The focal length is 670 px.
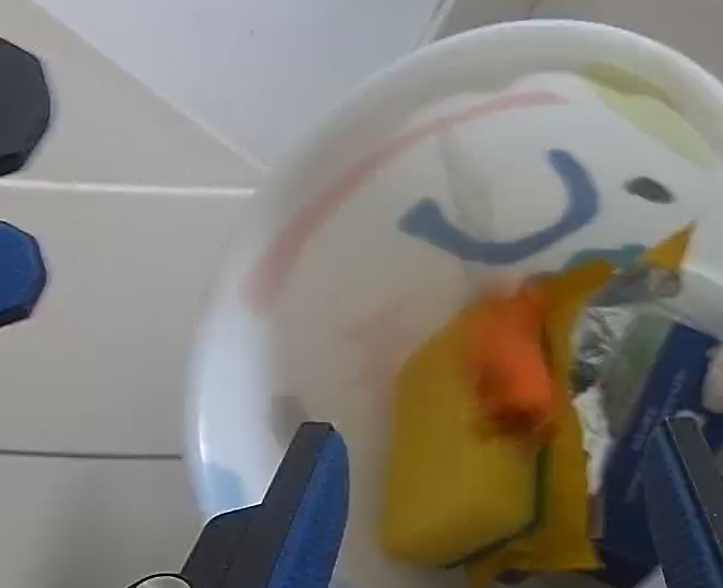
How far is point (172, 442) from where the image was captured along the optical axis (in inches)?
14.90

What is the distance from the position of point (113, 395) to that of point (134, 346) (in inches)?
1.11

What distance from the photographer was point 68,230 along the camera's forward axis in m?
0.303

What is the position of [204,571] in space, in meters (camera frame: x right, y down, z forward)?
(-0.022, 0.036, 0.084)

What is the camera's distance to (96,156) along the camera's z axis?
30.4cm

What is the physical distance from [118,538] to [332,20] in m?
0.391

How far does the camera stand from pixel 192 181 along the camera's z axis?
0.346 metres

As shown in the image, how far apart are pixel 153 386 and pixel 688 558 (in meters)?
0.321

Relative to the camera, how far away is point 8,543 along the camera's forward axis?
1.019 feet

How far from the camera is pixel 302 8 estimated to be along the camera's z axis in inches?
19.03

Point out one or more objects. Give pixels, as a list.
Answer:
- bin [280,252]
- orange scrap [515,361]
- sponge [455,481]

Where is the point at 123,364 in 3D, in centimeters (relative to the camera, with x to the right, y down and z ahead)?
(-12.4, 3.8, 34.4)

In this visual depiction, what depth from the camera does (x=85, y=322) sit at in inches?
12.69

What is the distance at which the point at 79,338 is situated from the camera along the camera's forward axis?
322 mm

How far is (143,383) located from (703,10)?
0.530 meters
